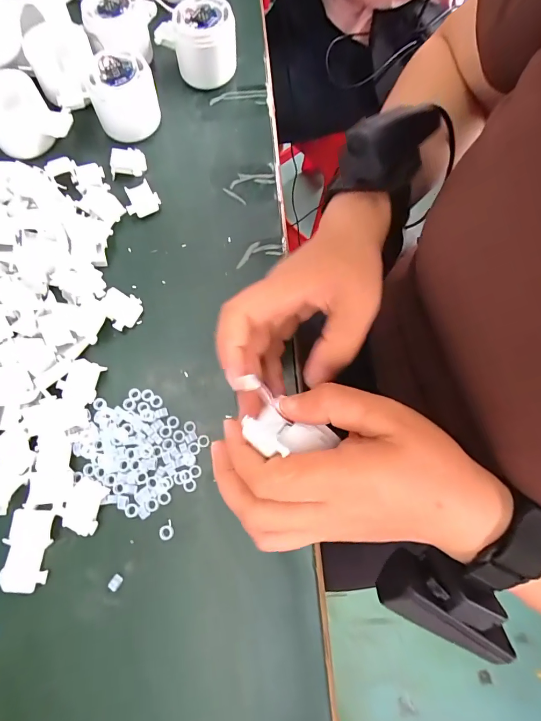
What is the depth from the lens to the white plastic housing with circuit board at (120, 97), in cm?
34.3
